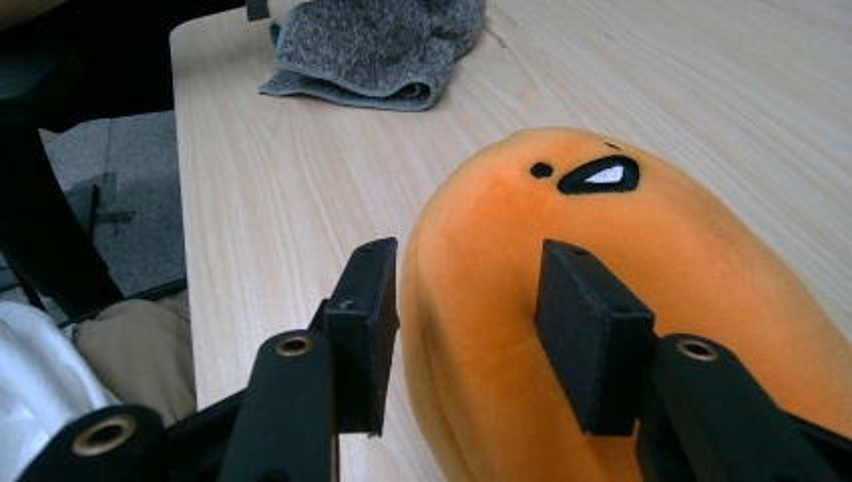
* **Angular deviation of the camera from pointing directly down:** 37°
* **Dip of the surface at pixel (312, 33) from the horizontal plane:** 29°
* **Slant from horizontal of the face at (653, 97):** 0°
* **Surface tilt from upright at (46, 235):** 4°
